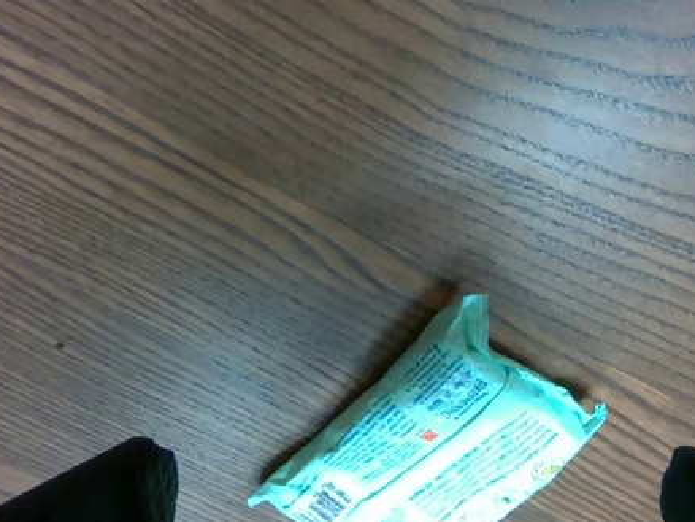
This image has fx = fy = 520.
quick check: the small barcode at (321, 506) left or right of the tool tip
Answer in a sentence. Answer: In the photo, the small barcode at (321, 506) is found to the left of the gripper.
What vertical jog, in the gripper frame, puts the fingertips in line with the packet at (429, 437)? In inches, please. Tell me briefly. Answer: You'd move 2.2in down.
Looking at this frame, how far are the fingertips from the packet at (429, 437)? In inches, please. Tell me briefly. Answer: The packet at (429, 437) lies roughly 3.5in from the fingertips.
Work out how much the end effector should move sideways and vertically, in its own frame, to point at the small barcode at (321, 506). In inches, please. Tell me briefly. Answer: It's 1.4in to the left and 3.6in down.
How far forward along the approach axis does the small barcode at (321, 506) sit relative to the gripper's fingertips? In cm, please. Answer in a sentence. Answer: The small barcode at (321, 506) lies ahead of the gripper tips, along the gripper axis, by 7.0cm.
